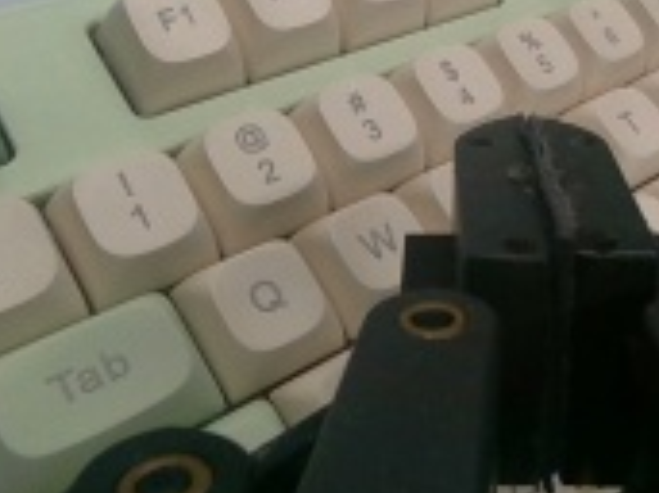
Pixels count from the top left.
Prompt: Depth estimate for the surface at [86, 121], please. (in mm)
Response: About 128 millimetres

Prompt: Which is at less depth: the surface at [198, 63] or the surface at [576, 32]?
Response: The surface at [198, 63]

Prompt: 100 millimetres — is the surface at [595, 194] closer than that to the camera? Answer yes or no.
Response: Yes

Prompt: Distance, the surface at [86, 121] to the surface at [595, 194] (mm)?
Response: About 77 millimetres

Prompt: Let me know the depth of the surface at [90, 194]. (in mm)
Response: About 113 millimetres

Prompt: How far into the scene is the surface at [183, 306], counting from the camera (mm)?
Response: About 114 millimetres

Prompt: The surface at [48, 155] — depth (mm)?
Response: About 124 millimetres

